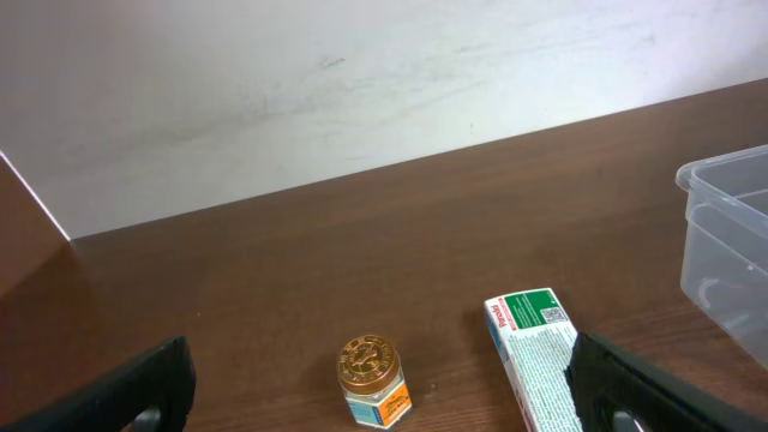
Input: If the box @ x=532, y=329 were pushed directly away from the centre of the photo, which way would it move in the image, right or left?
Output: right
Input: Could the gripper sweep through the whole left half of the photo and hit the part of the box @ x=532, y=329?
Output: no
